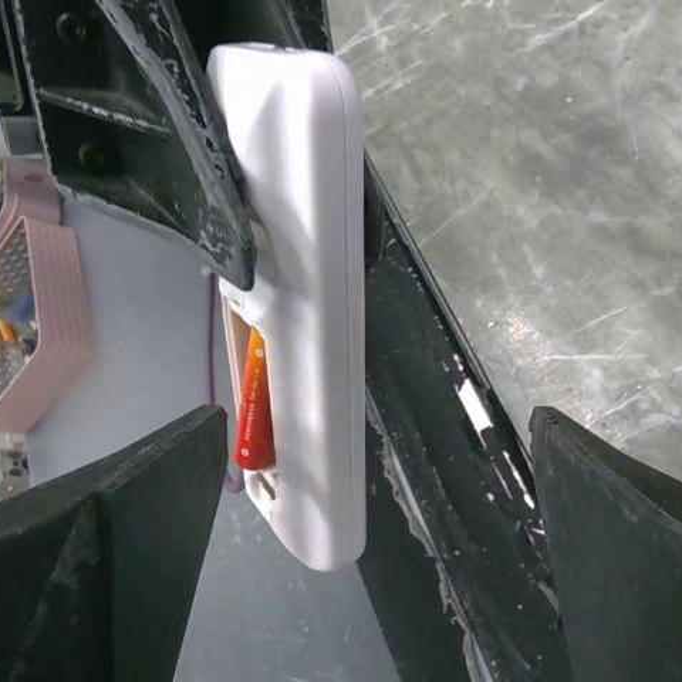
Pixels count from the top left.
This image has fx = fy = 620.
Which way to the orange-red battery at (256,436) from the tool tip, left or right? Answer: Left.
